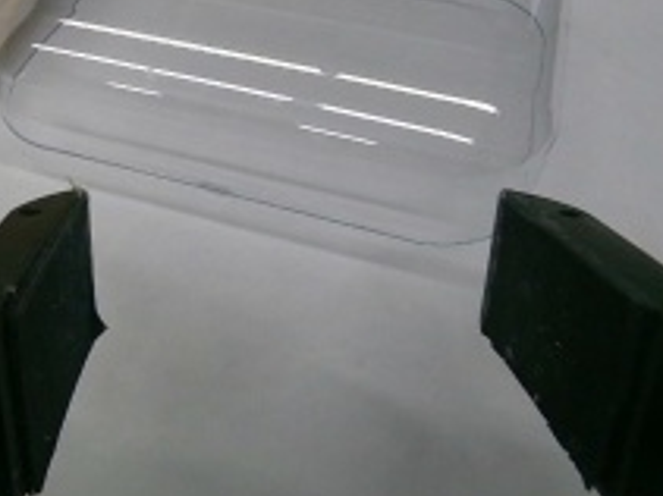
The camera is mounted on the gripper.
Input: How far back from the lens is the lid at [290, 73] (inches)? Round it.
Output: 7 in
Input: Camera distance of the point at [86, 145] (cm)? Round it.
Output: 16 cm
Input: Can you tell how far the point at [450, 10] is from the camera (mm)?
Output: 194 mm
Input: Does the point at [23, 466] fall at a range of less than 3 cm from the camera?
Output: no
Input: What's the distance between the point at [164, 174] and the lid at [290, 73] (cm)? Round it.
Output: 5 cm
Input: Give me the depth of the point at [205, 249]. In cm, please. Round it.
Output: 14 cm
